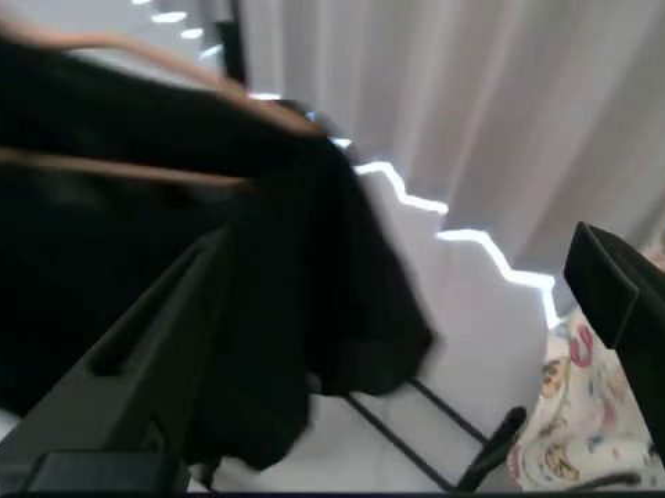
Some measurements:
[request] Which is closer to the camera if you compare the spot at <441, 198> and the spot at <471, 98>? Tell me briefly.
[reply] That would be the spot at <471, 98>.
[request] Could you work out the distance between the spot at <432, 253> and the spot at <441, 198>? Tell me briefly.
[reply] Roughly 20 cm.
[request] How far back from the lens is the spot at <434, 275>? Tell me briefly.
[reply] Depth: 135 cm.
